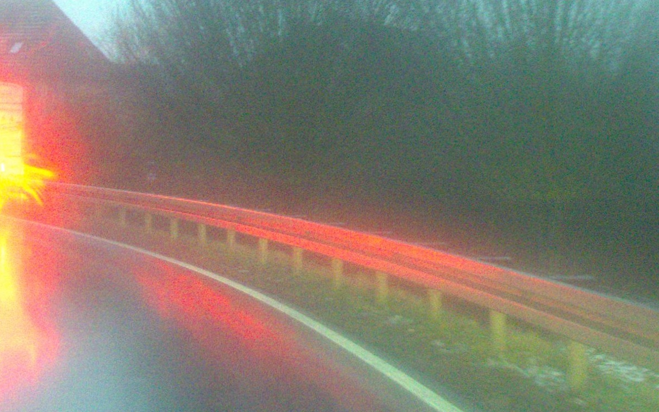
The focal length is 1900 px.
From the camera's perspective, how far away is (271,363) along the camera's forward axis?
3388 cm

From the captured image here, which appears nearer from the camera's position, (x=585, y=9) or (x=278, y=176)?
(x=585, y=9)

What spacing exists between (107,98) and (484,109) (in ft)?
66.9

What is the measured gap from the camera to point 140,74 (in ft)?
115

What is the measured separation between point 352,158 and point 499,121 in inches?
455

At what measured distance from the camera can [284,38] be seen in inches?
1316

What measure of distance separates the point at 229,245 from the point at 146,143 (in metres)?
16.3

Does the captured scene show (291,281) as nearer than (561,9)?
Yes

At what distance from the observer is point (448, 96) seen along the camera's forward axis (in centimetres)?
2423

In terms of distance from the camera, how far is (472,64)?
23.3 m

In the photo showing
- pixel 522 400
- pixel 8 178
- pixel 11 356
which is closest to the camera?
pixel 522 400

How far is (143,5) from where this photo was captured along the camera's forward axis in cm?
3545

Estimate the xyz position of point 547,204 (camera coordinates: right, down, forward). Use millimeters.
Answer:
(2739, -25, 23910)

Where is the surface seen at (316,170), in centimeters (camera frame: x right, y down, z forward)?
(-24, -64, 3528)

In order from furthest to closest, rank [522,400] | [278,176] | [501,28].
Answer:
[278,176] > [501,28] > [522,400]

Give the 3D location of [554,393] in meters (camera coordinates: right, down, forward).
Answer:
(1.47, 1.22, 12.46)

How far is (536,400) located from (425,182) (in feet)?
95.7

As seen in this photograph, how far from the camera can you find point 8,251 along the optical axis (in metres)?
42.3

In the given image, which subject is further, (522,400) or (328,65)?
(328,65)

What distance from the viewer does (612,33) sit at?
2302 centimetres

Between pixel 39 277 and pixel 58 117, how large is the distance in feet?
19.7

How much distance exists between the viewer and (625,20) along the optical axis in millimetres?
22787

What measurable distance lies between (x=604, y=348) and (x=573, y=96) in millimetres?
12223
